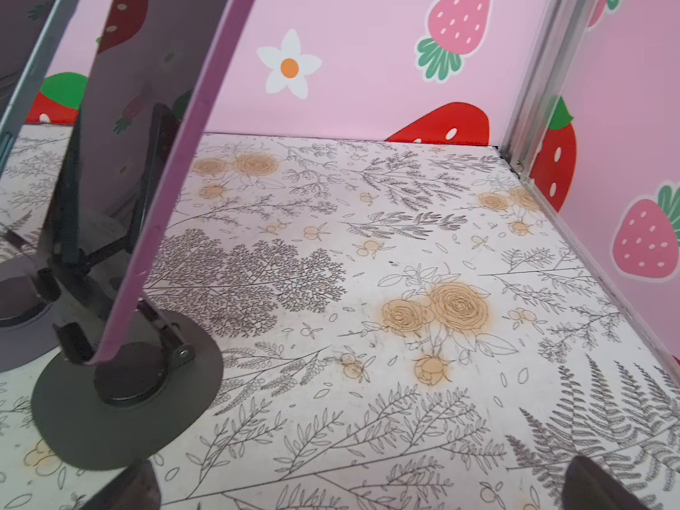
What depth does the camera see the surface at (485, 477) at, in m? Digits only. 0.195
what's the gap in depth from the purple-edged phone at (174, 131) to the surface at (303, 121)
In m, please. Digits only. 0.338
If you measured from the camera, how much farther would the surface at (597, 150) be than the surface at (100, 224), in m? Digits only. 0.236
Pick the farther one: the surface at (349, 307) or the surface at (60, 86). surface at (60, 86)
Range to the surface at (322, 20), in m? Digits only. 0.407
